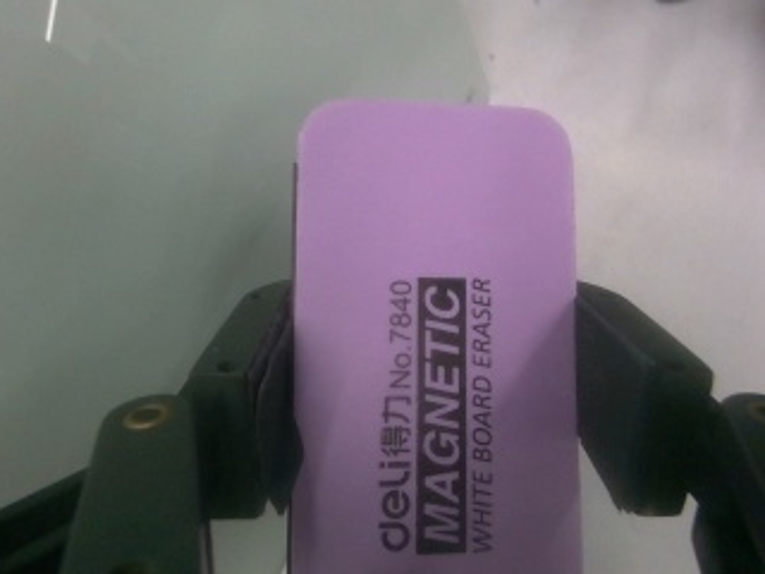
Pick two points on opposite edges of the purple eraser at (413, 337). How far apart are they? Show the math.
True span ≈ 4.3 cm
Endpoints: (295, 337), (572, 337)
Span in pixels = 572 − 295 = 277 px
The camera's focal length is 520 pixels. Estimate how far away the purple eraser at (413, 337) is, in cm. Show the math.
Distance from the camera = focal length × true span / span in pixels = 520 × 4.3 / 277 = 8.1 cm
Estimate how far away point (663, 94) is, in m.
0.23
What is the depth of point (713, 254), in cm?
19.7
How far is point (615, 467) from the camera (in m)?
0.07
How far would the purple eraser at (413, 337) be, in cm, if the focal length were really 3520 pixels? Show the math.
Distance from the camera = focal length × true span / span in pixels = 3520 × 4.3 / 277 = 54.6 cm
